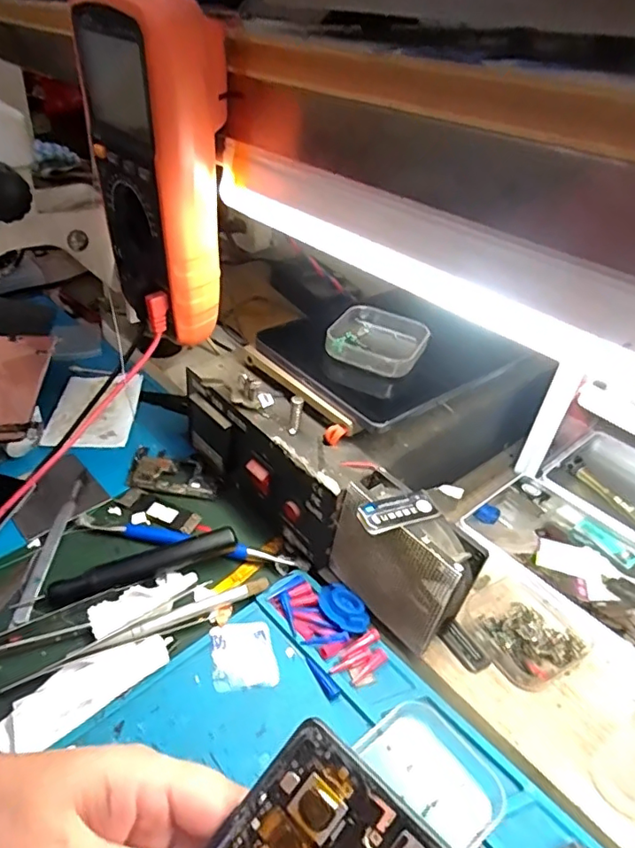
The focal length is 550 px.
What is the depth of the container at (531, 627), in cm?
35.0
